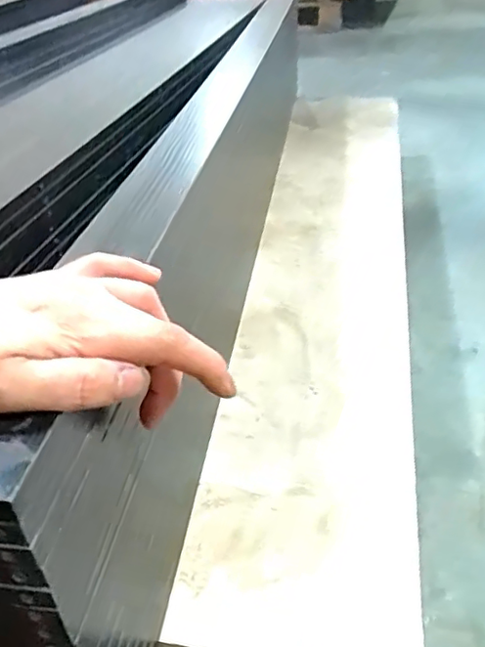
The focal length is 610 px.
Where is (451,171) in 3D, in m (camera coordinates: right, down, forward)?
(0.381, -0.278, 1.126)

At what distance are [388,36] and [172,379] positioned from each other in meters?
2.48

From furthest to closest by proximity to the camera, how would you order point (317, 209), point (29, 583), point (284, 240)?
point (317, 209) > point (284, 240) > point (29, 583)

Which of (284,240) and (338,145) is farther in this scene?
(338,145)

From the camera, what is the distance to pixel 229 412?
0.53m

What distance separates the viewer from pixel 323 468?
1.528 feet

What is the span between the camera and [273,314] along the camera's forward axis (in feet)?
2.16

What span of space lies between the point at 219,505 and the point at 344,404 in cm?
14.9

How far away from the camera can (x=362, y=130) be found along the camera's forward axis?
1.12m

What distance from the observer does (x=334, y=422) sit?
1.681 feet

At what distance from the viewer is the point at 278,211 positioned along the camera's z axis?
0.87 meters

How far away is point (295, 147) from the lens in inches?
42.10

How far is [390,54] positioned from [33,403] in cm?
250.9

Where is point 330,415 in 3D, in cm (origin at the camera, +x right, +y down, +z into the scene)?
(7.5, 7.8, 51.9)

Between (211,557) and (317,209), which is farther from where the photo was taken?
(317,209)

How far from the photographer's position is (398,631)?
36.0cm

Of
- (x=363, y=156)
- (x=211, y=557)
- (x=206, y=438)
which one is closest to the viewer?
(x=211, y=557)

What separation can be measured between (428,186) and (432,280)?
1.048 feet

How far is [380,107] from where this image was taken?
117.2cm

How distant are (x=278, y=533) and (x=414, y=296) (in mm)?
532

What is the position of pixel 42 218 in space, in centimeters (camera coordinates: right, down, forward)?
(-16.7, -8.8, 50.4)

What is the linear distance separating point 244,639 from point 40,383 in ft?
0.73

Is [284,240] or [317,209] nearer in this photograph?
[284,240]
